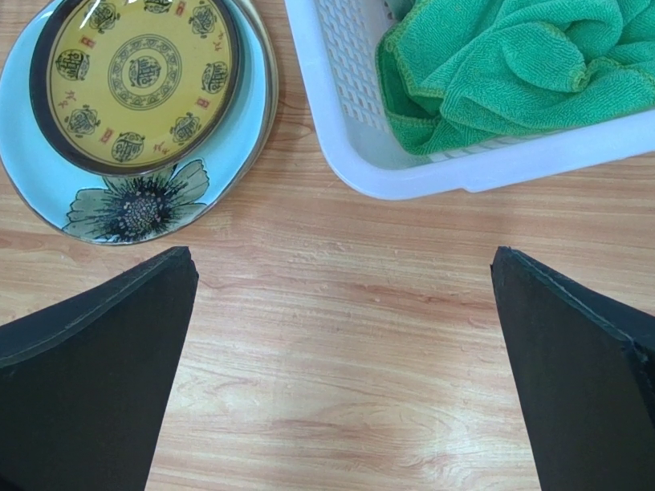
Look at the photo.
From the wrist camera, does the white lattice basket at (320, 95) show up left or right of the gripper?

left

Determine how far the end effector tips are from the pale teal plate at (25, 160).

around 30cm

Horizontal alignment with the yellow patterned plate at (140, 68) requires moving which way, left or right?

left

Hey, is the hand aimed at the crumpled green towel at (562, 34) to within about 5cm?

no

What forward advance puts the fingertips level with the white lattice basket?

around 12cm

